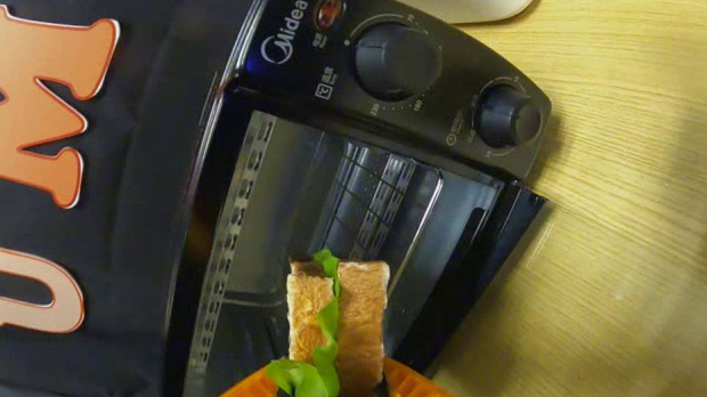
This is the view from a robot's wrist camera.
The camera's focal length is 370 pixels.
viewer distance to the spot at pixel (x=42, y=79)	39.6 centimeters
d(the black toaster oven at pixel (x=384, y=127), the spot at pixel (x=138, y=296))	70.2 centimeters
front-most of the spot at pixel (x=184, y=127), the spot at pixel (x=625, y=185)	the spot at pixel (x=625, y=185)
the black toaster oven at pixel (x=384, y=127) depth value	13.6 centimeters
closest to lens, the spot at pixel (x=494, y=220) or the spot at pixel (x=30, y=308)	the spot at pixel (x=494, y=220)
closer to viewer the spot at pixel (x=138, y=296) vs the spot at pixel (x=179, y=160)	the spot at pixel (x=179, y=160)
